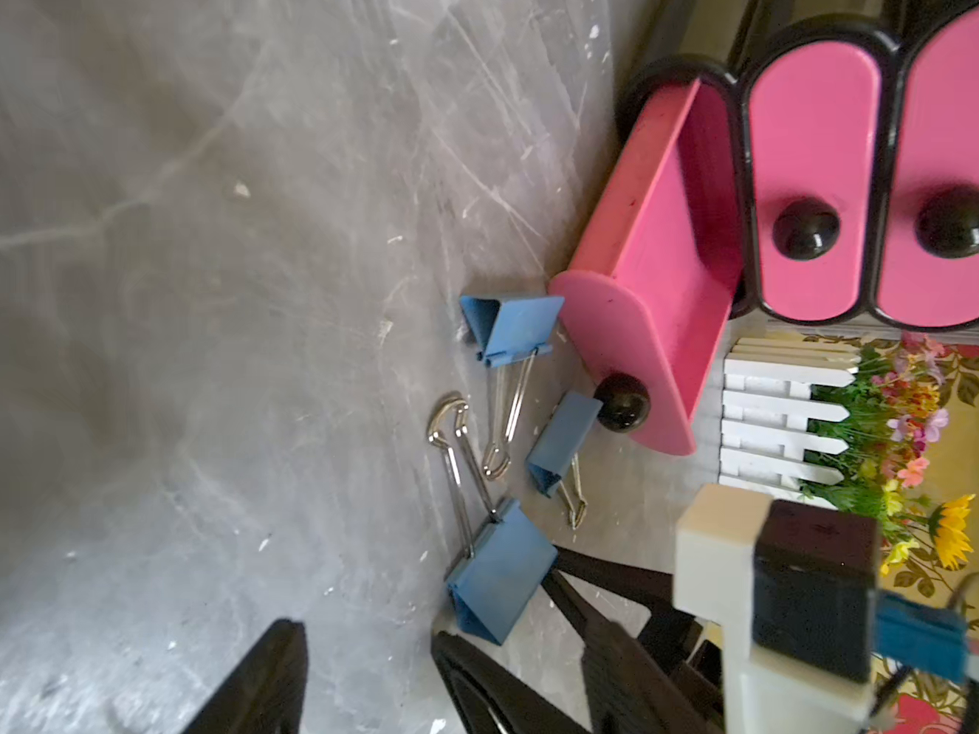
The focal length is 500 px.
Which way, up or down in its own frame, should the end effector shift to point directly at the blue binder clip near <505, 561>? Down
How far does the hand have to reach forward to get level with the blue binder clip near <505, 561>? ~9.8 centimeters
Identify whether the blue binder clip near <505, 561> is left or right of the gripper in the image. Right
